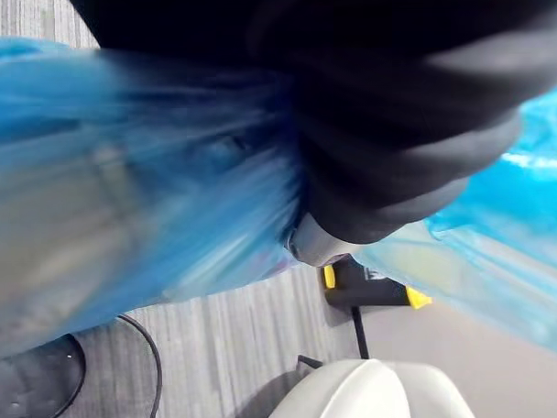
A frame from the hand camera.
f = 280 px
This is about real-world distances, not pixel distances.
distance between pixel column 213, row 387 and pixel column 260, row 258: 84.8 cm
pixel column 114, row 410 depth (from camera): 58.0 cm
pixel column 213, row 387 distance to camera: 77.8 cm
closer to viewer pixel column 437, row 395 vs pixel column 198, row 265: pixel column 198, row 265
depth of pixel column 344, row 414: 64.2 cm
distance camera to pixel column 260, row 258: 10.7 cm
